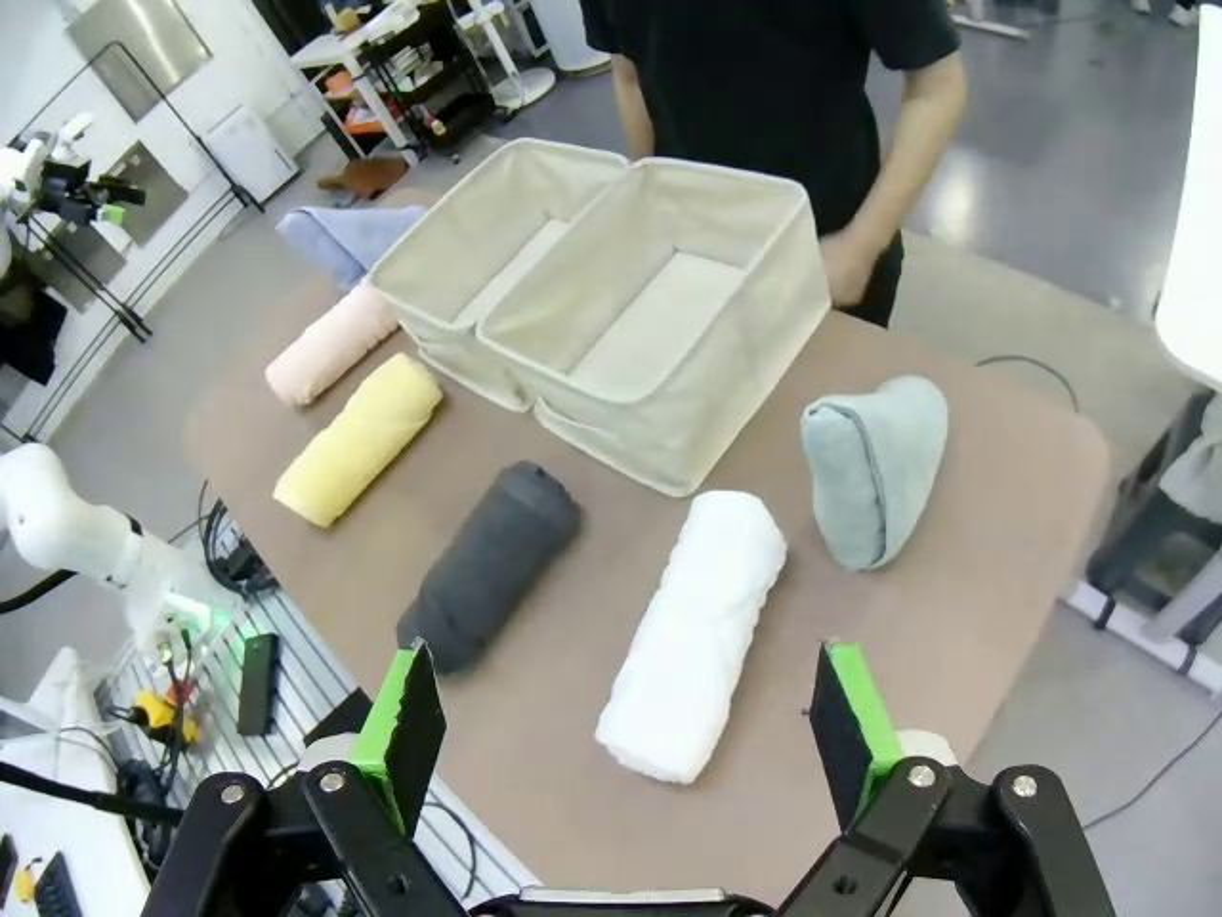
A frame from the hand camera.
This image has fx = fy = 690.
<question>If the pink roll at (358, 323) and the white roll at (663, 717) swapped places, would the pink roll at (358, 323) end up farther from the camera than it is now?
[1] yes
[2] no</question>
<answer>2</answer>
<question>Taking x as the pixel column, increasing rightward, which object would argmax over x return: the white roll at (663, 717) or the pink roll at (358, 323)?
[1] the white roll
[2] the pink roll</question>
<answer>1</answer>
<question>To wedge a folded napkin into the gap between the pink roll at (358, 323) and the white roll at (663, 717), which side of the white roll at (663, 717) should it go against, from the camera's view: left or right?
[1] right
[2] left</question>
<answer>2</answer>
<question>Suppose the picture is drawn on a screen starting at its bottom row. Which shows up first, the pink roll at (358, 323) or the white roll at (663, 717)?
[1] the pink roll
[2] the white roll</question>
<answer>2</answer>
